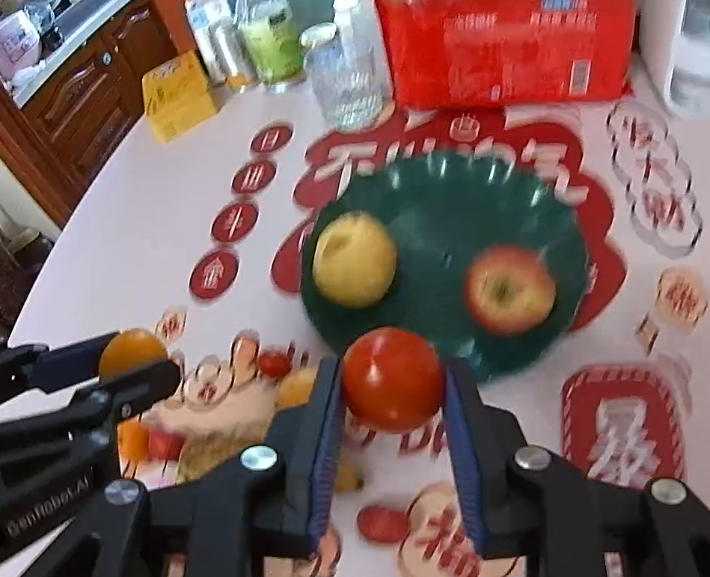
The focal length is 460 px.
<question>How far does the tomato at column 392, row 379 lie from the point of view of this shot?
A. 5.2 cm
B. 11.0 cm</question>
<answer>B.</answer>
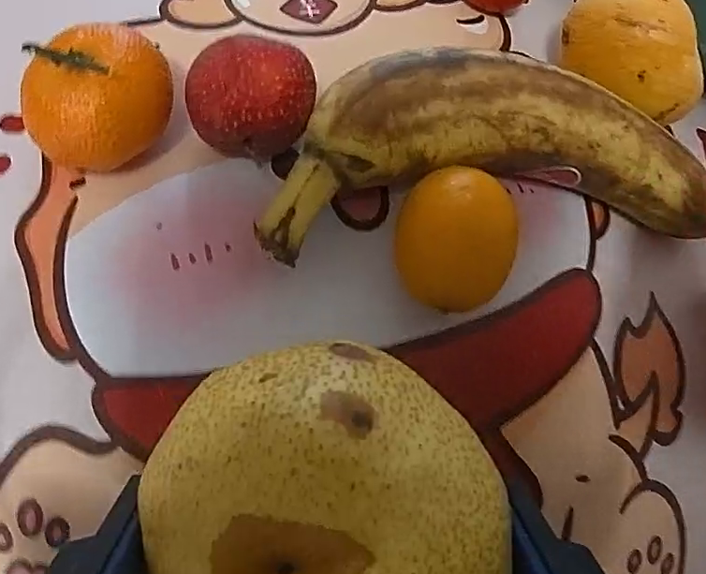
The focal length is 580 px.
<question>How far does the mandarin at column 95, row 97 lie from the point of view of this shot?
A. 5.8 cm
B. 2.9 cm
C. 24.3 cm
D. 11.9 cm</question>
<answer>D.</answer>
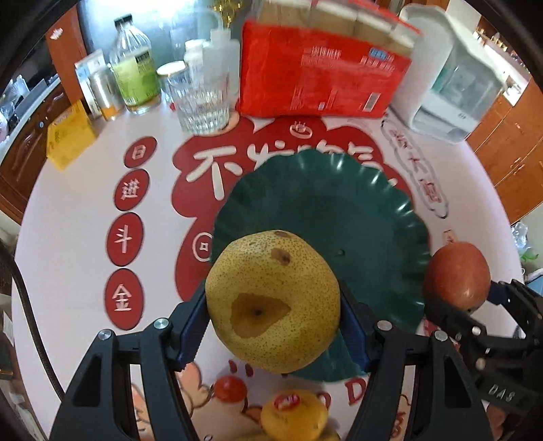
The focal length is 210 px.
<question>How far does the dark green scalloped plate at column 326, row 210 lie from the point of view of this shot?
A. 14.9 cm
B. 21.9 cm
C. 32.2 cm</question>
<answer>B.</answer>
